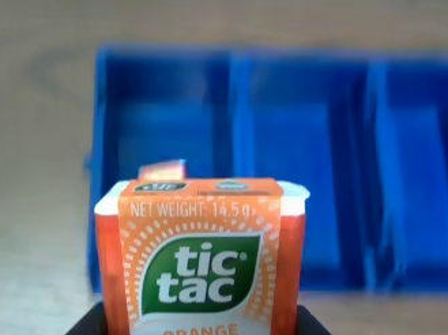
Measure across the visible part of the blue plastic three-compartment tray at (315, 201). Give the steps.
Real span ≈ 17.6 cm
Edge pixels: (315, 52), (315, 290)
Span in the image = 290 - 52 = 238 px
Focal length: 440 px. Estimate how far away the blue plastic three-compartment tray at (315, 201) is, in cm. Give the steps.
Distance from the camera = focal length × real span / span in the image = 440 × 17.6 / 238 = 32.5 cm
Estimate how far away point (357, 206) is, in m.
0.32
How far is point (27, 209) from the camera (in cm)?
35.0
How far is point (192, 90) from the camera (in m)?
0.35
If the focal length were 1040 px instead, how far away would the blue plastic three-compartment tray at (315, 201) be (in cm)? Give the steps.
Distance from the camera = focal length × real span / span in the image = 1040 × 17.6 / 238 = 76.9 cm
